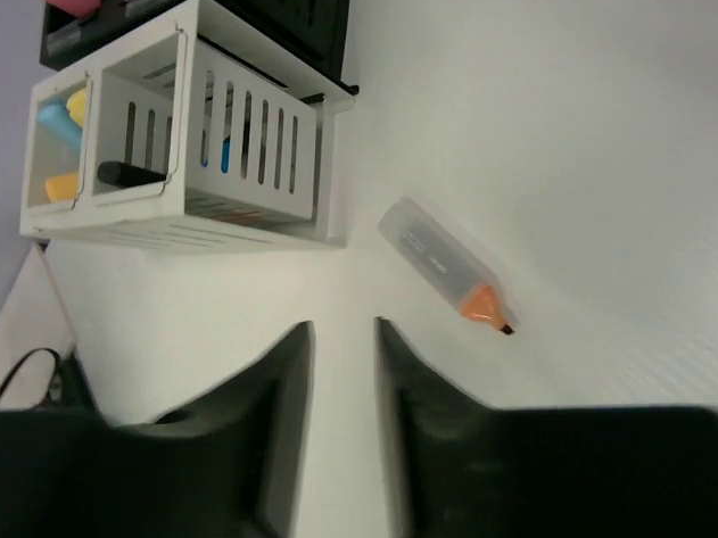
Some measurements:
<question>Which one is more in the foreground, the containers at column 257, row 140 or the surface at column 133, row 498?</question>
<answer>surface at column 133, row 498</answer>
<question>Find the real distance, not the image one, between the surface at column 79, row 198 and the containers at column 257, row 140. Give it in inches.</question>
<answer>4.4</answer>
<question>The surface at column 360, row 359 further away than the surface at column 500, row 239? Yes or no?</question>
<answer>Yes</answer>
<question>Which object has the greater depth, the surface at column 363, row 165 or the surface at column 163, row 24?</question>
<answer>surface at column 363, row 165</answer>
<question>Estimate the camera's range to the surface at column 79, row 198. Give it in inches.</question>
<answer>10.2</answer>
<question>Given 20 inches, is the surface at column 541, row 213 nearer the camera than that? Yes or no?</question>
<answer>Yes</answer>
